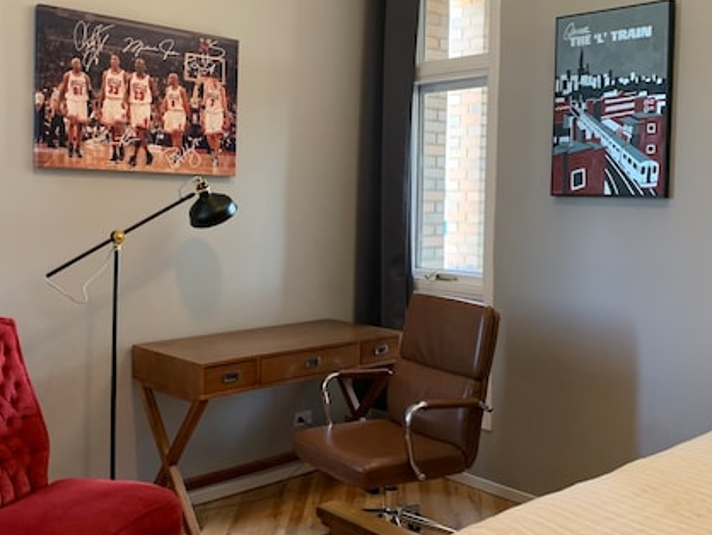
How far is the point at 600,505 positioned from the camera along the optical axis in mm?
2002

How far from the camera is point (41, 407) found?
10.7ft

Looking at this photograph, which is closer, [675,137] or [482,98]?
[675,137]

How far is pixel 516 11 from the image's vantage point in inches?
149

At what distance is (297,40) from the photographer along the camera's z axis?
4.03m

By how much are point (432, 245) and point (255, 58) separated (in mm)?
1345

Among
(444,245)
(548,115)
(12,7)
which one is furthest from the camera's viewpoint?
(444,245)

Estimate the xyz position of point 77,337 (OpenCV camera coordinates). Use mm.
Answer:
(-1135, 285, 3339)

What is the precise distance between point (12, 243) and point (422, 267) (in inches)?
82.6

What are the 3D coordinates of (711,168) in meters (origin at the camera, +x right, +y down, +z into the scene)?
(1.38, -0.38, 3.16)

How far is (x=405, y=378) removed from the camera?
355 cm

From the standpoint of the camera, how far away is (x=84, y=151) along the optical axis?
3.27 metres

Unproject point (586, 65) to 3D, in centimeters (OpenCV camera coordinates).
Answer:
(99, -87, 349)

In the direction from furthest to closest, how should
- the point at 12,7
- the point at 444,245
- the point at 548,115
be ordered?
1. the point at 444,245
2. the point at 548,115
3. the point at 12,7

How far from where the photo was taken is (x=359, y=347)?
3693mm

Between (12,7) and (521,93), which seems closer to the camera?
(12,7)

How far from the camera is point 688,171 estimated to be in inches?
127

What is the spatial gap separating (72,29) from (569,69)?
2081mm

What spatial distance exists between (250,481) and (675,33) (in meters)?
2.78

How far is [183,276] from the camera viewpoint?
3682 millimetres

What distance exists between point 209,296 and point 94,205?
701 millimetres

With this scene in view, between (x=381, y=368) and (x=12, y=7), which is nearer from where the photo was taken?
(x=12, y=7)

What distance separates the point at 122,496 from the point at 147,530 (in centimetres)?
14
